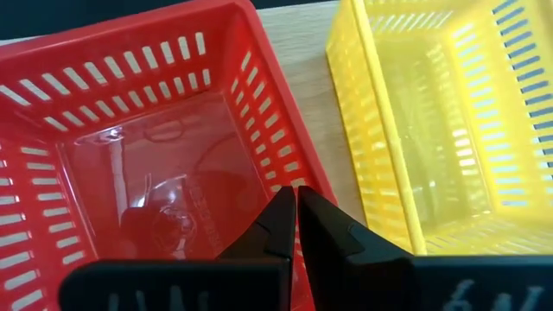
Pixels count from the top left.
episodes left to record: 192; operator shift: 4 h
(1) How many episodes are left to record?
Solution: 192 episodes
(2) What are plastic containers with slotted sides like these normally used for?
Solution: They are normally used for storing, sorting or carrying small items.
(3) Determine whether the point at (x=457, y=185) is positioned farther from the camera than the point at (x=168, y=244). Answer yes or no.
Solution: Yes
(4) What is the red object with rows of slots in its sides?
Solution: A plastic basket
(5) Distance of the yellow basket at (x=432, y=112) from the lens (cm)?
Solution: 23.9 centimeters
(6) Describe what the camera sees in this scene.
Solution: Two plastic baskets with slotted sides, one red and one yellow, sit side by side on a light surface. Both look empty. The dark gripper reaches in from the bottom edge of the view.
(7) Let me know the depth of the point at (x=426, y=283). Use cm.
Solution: 3.4 centimeters
